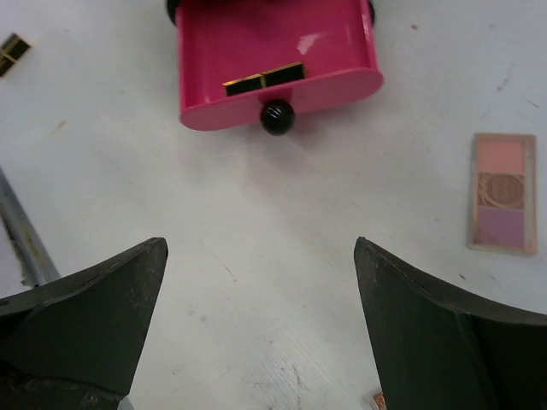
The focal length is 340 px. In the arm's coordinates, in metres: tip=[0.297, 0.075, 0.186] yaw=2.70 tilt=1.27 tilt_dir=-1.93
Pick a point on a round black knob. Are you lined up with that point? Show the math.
Round black knob: pixel (278, 113)
Spot straight below the gripper: (315, 293)
Offset right in the picture ≈ -0.013 m
Offset up in the picture ≈ 0.134 m
Picture right, in the arm's axes = (cos(yaw), sin(yaw)) = (cos(2.70), sin(2.70)) = (-0.904, 0.427)
Picture up, in the arm's axes = (-sin(yaw), cos(yaw)) = (-0.427, -0.904)
Move = offset right · picture right + offset up · picture up = -0.013 · (-0.904, 0.427) + 0.134 · (-0.427, -0.904) = (-0.045, -0.127) m
Goal = tip + move = (0.297, 0.075) + (-0.045, -0.127) = (0.252, -0.052) m
Distance to move = √((-0.045)² + (-0.127)²) = 0.135 m
Lined up (within 0.02 m)? 0.135 ≥ 0.02, so no
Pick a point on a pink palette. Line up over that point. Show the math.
Pink palette: pixel (504, 181)
Spot straight below the gripper: (315, 293)
Offset right in the picture ≈ 0.167 m
Offset up in the picture ≈ 0.087 m
Picture right, in the arm's axes = (cos(yaw), sin(yaw)) = (cos(2.70), sin(2.70)) = (-0.904, 0.427)
Picture up, in the arm's axes = (-sin(yaw), cos(yaw)) = (-0.427, -0.904)
Move = offset right · picture right + offset up · picture up = 0.167 · (-0.904, 0.427) + 0.087 · (-0.427, -0.904) = (-0.188, -0.007) m
Goal = tip + move = (0.297, 0.075) + (-0.188, -0.007) = (0.109, 0.068) m
Distance to move = √((-0.188)² + (-0.007)²) = 0.188 m
Already lined up (within 0.02 m)? 0.188 ≥ 0.02, so no
